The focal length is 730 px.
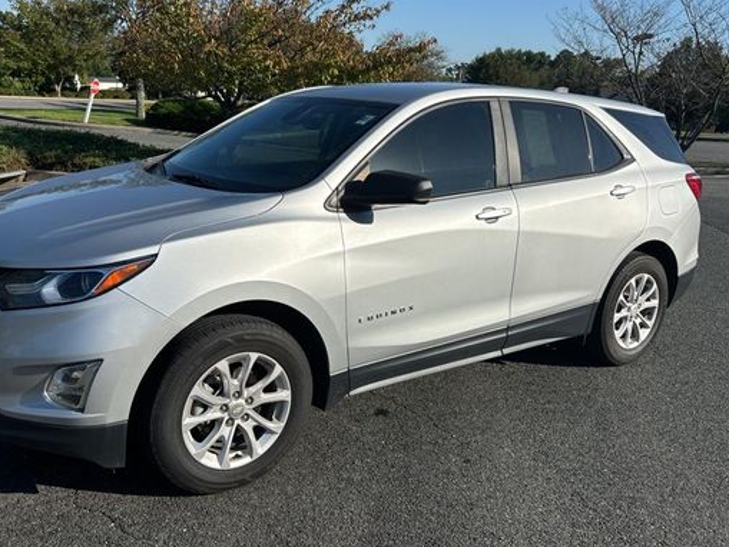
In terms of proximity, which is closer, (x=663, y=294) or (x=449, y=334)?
(x=449, y=334)

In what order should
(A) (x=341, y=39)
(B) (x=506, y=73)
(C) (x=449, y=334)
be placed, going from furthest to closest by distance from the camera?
(B) (x=506, y=73), (A) (x=341, y=39), (C) (x=449, y=334)

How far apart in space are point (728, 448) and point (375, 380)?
1.82 m

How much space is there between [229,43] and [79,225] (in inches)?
446

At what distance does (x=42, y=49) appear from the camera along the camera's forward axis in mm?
33444

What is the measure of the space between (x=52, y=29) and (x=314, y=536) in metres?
33.8

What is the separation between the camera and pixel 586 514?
3.11 meters

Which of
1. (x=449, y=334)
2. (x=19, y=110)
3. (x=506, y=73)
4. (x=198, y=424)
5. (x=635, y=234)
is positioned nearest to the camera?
(x=198, y=424)

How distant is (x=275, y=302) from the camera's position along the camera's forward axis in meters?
3.03

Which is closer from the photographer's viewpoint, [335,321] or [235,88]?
[335,321]

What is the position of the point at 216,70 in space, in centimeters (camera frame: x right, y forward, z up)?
(-262, 1284, 360)

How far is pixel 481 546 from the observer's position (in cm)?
286

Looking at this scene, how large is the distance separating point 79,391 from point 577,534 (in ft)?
6.60

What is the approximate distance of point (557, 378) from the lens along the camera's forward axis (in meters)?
4.51

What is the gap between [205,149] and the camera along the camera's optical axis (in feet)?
13.4

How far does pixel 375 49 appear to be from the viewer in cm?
1618

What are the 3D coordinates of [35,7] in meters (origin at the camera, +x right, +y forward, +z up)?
(-14.29, 31.00, 11.53)

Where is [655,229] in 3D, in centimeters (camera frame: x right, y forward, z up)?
(179, 460, 27)

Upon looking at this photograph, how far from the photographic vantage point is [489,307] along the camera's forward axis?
12.6ft

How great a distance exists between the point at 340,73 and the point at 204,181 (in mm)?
11675

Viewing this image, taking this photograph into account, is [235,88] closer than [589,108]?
No

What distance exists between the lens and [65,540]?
2.71m

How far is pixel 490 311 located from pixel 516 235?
42 centimetres
